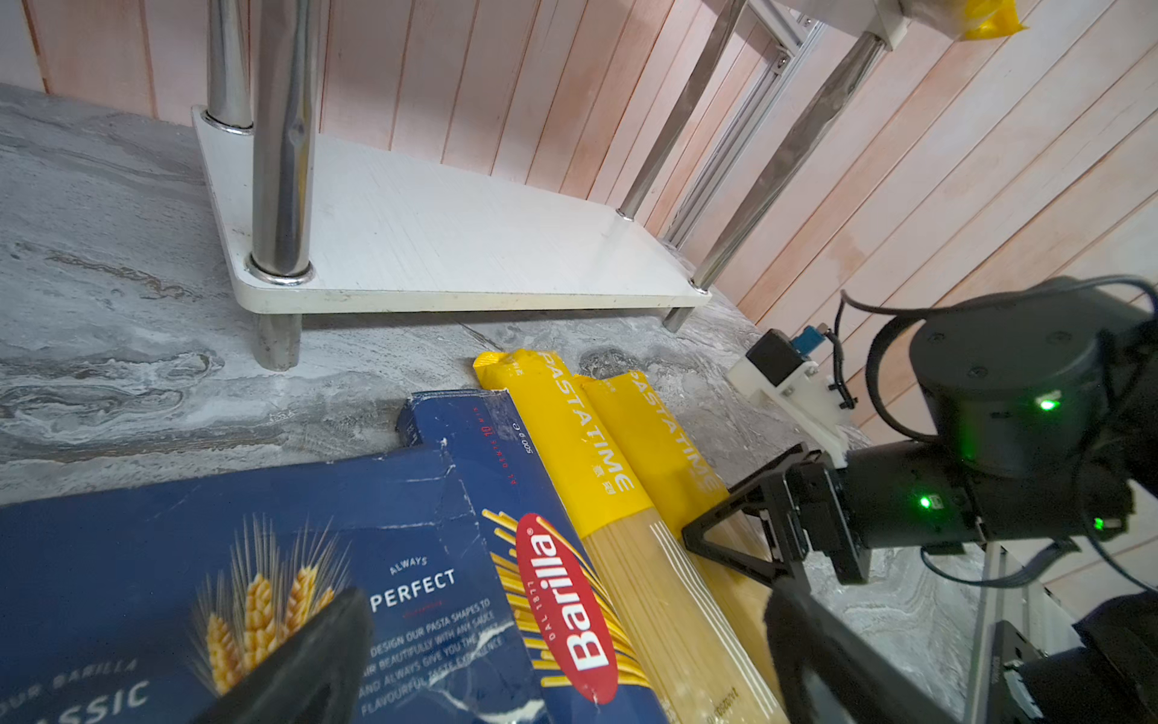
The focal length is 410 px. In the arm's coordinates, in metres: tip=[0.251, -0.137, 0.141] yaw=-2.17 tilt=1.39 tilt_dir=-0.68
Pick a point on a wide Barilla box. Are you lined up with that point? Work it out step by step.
Wide Barilla box: pixel (585, 659)
Going straight down, the gripper lands at: (486, 694)
Gap right in the picture ~ 0.052 m
Gap up in the picture ~ 0.026 m
Picture right, in the arm's axes = (cos(yaw), sin(yaw)) = (cos(-2.17), sin(-2.17)) = (-0.564, -0.826)
Picture up, in the arm's axes = (-sin(yaw), cos(yaw)) = (0.826, -0.564)
Move = gap right * picture right + gap up * picture up = 0.052 * (-0.564, -0.826) + 0.026 * (0.826, -0.564) = (-0.008, -0.058) m
Target = tip + move = (0.251, -0.137) + (-0.008, -0.058) = (0.243, -0.195) m
Distance to move = sqrt((-0.008)**2 + (-0.058)**2) = 0.059 m
Lined up (within 0.02 m)? 0.059 >= 0.02, so no
